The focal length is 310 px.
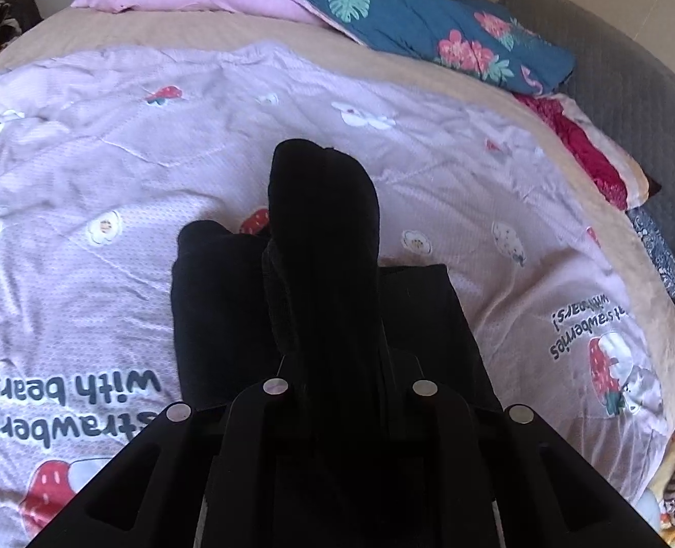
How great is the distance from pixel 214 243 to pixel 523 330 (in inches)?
12.33

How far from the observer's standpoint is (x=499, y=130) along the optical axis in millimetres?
553

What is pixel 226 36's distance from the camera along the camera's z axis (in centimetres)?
50.7

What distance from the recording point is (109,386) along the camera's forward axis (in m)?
0.17

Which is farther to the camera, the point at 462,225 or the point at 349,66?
the point at 349,66

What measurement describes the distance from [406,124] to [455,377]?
366 millimetres

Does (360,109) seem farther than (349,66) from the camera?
No

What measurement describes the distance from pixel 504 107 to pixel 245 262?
902 mm

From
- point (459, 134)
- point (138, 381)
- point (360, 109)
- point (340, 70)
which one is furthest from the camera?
point (340, 70)

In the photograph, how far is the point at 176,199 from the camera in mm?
254

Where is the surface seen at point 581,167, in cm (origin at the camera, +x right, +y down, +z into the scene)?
(76.4, -32.0, 72.4)

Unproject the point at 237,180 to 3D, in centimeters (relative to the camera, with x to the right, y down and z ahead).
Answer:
(-9.9, -9.0, 28.8)

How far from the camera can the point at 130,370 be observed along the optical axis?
18.1cm

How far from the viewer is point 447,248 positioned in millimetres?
325

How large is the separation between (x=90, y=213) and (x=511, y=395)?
0.43 m

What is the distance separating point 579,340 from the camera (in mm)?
317

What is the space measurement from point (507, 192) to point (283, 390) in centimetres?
47.4

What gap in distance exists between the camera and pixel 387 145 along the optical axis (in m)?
0.39

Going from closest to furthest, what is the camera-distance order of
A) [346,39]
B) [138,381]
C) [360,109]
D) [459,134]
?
[138,381] < [360,109] < [459,134] < [346,39]

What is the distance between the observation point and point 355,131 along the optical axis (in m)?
0.38

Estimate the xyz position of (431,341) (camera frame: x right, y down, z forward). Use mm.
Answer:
(71, 52, 229)

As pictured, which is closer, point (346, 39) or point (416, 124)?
point (416, 124)

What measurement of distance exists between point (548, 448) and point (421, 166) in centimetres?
38.2
